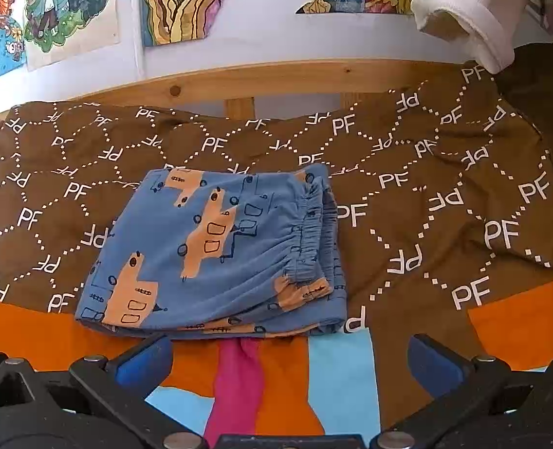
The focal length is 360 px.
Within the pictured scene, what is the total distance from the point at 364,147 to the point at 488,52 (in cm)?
20.8

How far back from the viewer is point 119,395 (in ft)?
0.23

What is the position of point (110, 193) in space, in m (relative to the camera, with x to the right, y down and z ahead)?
(-0.209, -0.041, 0.425)

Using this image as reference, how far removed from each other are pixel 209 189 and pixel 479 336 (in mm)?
268

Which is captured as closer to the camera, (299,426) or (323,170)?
(299,426)

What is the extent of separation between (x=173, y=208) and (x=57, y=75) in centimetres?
57.5

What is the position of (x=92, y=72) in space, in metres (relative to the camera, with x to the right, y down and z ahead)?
(-0.378, -0.316, 0.633)

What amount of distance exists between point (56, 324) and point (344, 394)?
27.1cm

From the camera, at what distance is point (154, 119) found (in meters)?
0.54

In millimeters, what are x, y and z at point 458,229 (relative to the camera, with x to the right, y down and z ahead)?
(152, 3, 278)

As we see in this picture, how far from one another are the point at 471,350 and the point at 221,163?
1.311 feet

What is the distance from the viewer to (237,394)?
21.1cm

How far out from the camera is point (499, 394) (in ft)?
0.22

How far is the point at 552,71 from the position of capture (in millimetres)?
323

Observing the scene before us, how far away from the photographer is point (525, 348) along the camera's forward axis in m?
0.19

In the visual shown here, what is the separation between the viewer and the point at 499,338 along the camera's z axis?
20.4 centimetres

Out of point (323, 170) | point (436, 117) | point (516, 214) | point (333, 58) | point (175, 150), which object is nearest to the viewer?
point (516, 214)

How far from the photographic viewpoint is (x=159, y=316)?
270mm

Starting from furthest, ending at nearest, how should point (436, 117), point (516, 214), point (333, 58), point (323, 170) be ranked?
point (333, 58) → point (436, 117) → point (323, 170) → point (516, 214)

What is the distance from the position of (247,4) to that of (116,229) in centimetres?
46.5

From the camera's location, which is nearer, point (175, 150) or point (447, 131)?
point (447, 131)

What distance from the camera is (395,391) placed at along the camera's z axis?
0.660 feet

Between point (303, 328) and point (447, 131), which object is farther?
point (447, 131)
